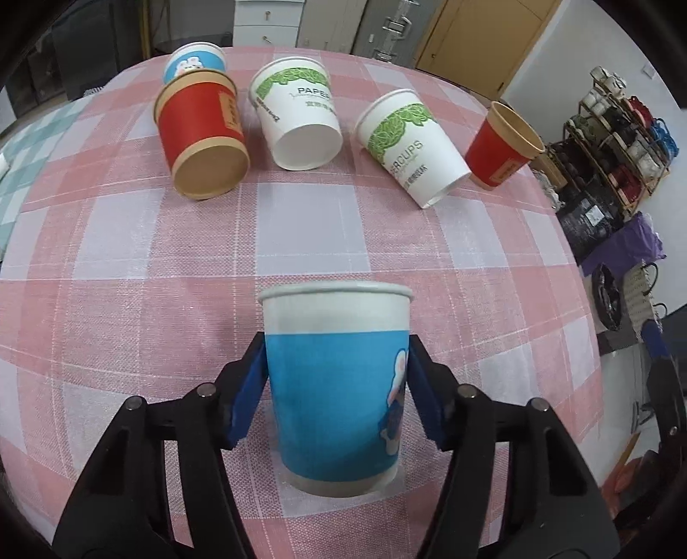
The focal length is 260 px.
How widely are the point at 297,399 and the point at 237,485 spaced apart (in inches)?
3.39

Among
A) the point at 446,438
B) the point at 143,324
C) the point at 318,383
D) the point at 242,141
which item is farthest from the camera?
the point at 242,141

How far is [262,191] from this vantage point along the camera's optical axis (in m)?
0.186

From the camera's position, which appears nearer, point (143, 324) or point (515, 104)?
point (143, 324)

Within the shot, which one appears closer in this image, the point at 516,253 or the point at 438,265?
the point at 438,265

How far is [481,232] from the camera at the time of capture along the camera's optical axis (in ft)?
0.741

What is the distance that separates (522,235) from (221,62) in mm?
372

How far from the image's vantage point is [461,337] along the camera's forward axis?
174 millimetres

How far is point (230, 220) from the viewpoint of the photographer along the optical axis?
0.171 m

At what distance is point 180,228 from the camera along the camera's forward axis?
0.159m

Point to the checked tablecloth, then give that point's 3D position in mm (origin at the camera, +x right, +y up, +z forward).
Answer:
(171, 240), at (-113, 20, 154)

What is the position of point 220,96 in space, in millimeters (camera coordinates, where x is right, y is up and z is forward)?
(-82, 122, 143)

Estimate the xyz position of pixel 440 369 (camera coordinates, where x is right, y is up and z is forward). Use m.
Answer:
(0.039, -0.037, 0.089)

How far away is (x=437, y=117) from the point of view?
0.309 meters

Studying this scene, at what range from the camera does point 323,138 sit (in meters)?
0.173

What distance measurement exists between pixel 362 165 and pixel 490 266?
0.148 m

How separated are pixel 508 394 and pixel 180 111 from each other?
0.322m

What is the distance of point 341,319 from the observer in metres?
0.087
